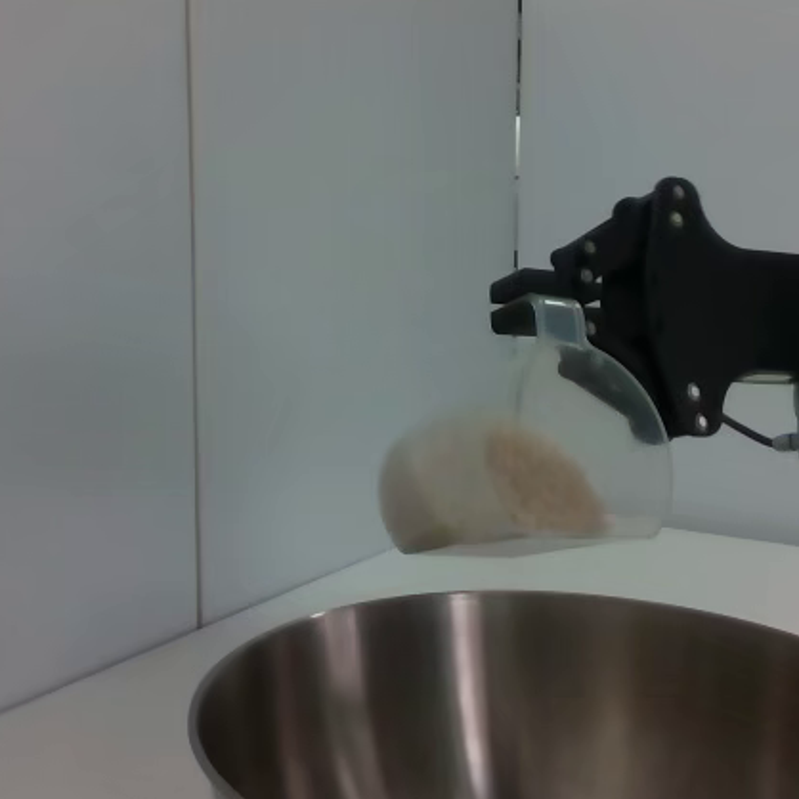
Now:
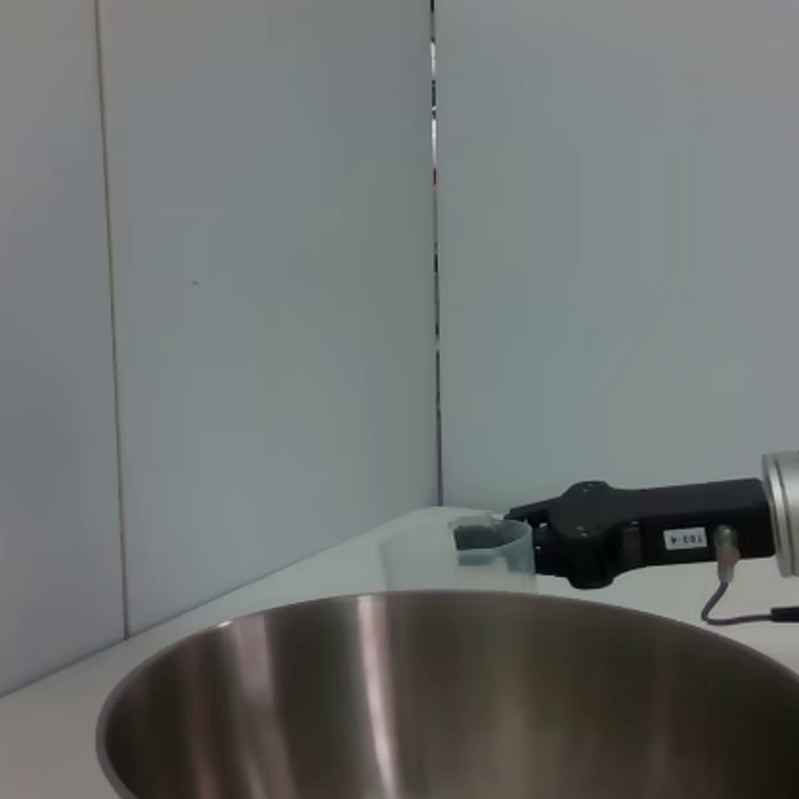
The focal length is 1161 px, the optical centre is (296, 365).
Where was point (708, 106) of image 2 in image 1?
out of view
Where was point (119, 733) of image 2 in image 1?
[210, 720]
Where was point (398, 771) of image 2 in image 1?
[489, 773]
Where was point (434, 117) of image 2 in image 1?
[520, 112]
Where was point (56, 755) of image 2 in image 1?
[134, 742]
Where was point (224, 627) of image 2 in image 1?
[315, 619]
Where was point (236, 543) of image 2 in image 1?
[310, 537]
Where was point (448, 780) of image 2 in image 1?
[541, 786]
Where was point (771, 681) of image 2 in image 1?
out of view
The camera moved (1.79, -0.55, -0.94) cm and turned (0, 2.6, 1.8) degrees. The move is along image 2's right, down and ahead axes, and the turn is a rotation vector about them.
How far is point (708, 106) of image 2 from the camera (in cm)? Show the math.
Same point in image 1: out of view, so can't triangulate
Depth ≈ 86.4 cm
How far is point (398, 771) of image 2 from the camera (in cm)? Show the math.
Same point in image 1: (489, 773)
Lens distortion: small
Without the rotation = (489, 773) rotated by (0, -2.6, -1.8) degrees = (448, 765)
Parallax in x = 448 - 398 = 50 px
Pixels from centre = 448 - 296 = 152 px
Depth = (focal length · move right - pixels from centre · move ahead) / parallax = (1161 · 1.79 - 152 · (-0.94)) / 50 = (2078.19 - (-142.88)) / 50 = 2221.07 / 50 = 44.4 cm
